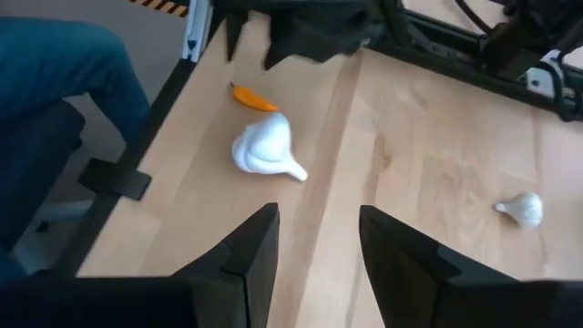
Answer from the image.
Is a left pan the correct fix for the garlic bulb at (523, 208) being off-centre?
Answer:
No.
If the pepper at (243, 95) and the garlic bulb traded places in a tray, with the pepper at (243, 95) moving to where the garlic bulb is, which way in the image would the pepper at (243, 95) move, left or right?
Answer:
Right.
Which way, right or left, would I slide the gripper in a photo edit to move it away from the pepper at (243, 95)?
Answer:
Right.
